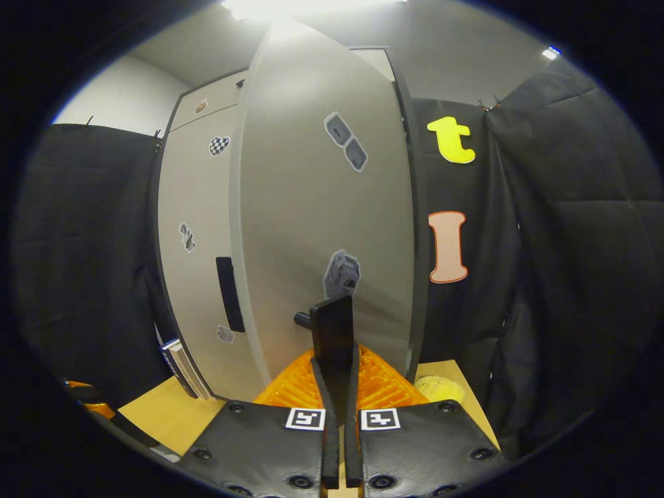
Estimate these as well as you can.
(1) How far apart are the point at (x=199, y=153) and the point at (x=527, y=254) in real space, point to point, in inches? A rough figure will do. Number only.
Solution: 42
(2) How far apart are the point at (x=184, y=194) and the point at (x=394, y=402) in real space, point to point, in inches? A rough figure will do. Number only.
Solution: 18
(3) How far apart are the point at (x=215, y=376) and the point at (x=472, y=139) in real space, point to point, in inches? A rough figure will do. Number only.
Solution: 53
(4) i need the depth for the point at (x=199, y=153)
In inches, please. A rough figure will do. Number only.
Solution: 13
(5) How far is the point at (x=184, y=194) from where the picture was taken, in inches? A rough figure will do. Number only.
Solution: 14
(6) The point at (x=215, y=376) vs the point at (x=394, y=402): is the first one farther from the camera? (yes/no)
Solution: Yes
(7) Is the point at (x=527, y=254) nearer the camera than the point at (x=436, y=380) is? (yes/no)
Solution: No
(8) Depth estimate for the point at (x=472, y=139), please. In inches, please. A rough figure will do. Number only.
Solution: 29
